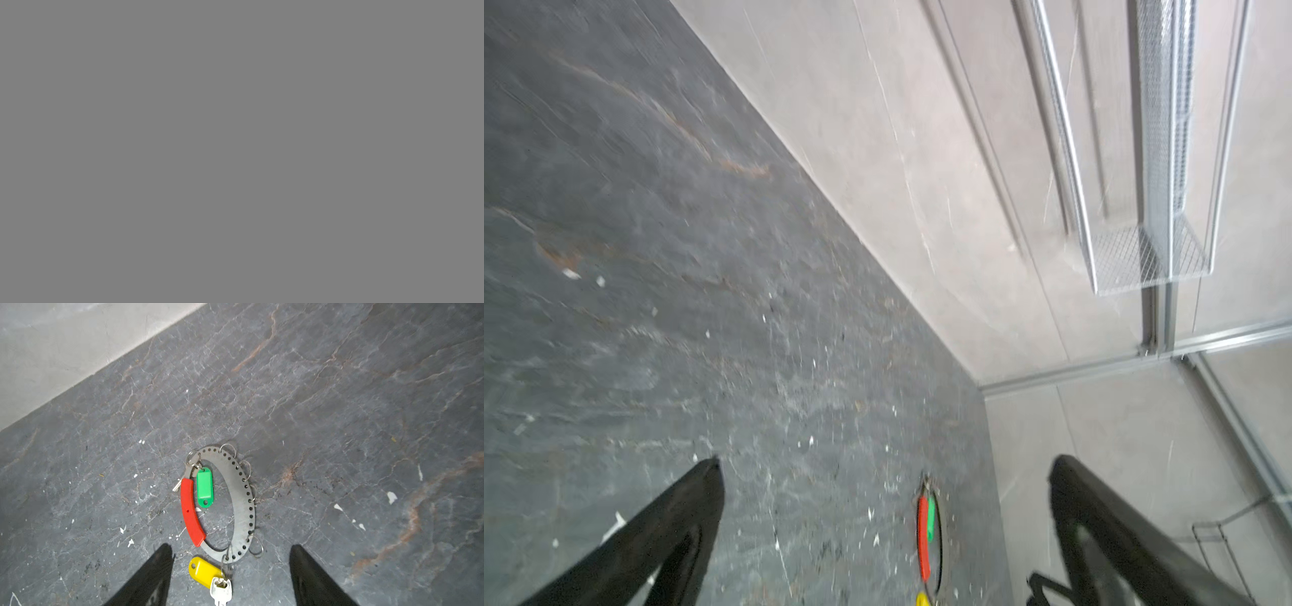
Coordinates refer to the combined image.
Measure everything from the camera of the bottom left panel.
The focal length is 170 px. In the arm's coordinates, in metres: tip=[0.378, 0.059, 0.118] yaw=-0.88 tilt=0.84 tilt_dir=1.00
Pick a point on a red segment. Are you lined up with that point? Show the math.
Red segment: at (191, 513)
Where the gripper would land if lowered vertically: (260, 533)
Error right in the picture ≈ -0.087 m
Error up in the picture ≈ 0.022 m
Picture right, in the arm's axes = (cos(yaw), sin(yaw)) = (cos(-0.88), sin(-0.88)) = (0.637, -0.771)
Picture up, in the arm's axes = (-sin(yaw), cos(yaw)) = (0.771, 0.637)
Move = error right * picture right + error up * picture up = -0.087 * (0.637, -0.771) + 0.022 * (0.771, 0.637) = (-0.038, 0.081) m
New position = tip + move = (0.378, 0.059) + (-0.038, 0.081) = (0.340, 0.140) m
Distance to move = sqrt((-0.038)^2 + 0.081^2) = 0.089 m
Lined up (within 0.02 m)? 0.089 >= 0.02, so no
